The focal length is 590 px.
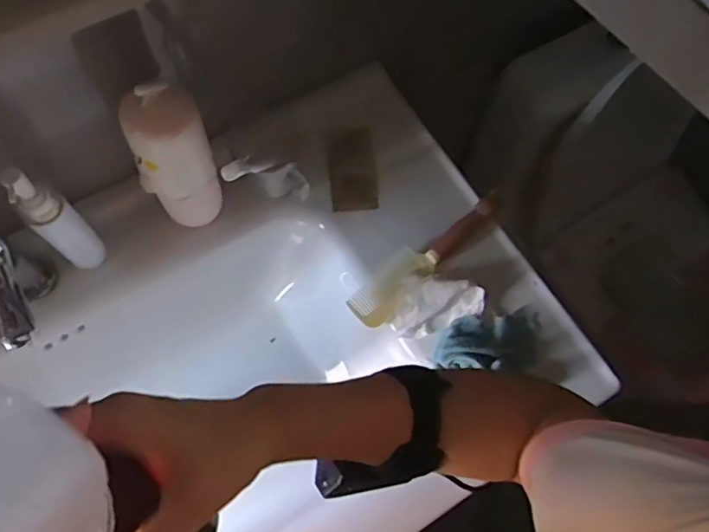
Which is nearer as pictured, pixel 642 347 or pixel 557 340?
pixel 557 340

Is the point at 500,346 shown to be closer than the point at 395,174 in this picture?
Yes

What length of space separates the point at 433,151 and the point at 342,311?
0.224 m

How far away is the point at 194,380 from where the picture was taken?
2.373ft

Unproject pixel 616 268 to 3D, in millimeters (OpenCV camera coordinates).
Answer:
(452, 4, 1011)

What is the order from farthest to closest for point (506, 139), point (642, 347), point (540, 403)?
point (642, 347)
point (506, 139)
point (540, 403)

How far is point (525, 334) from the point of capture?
63.4cm

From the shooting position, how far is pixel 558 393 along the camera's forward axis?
0.398m

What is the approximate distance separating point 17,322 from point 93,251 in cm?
12.1

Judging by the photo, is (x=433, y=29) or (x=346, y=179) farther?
(x=433, y=29)

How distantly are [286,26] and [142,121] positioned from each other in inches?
9.37

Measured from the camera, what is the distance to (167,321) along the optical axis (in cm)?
71.1

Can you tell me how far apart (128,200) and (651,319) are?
87.9cm

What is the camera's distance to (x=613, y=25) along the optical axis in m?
0.370

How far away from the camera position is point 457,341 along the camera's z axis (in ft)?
2.006

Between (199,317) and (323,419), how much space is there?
1.324 feet

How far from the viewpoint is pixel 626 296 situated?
103.9 centimetres

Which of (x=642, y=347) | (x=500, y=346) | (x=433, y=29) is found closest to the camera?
(x=500, y=346)

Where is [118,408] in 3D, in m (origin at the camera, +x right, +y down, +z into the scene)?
(-0.110, 0.066, 0.273)

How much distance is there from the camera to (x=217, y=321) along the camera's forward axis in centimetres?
72.5

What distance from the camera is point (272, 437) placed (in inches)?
13.07

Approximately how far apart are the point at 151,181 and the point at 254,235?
0.153 meters

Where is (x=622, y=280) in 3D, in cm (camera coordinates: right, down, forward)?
(46.7, 2.5, 102.1)
